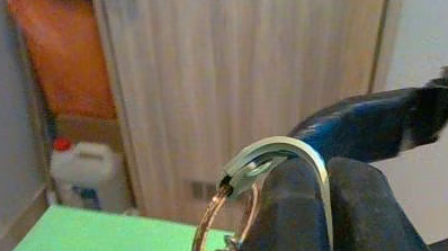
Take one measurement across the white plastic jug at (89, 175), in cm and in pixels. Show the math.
True size ≈ 17.3 cm
Opposite edges: (49, 169), (126, 181)
Size in pixels = √((126 − 49)² + (181 − 169)²) = 78 px
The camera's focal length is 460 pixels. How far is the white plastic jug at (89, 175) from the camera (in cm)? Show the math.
Depth = focal length × true size / size in pixels = 460 × 17.3 / 78 = 102.0 cm
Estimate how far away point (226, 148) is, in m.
0.967
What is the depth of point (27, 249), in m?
0.513
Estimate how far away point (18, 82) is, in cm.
102.1
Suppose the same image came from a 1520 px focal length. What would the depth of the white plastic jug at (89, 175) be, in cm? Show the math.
Depth = focal length × true size / size in pixels = 1520 × 17.3 / 78 = 337.1 cm
